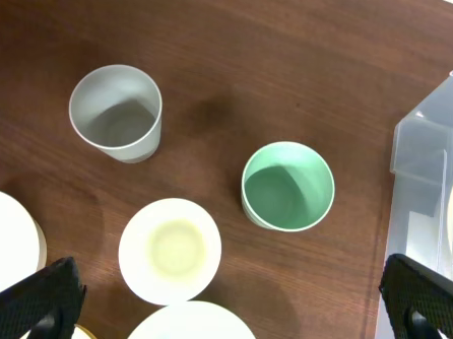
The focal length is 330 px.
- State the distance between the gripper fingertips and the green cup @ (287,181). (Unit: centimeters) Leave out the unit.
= 26.1
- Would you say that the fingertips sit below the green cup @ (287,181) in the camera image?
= yes
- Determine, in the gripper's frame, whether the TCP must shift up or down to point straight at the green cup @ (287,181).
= down
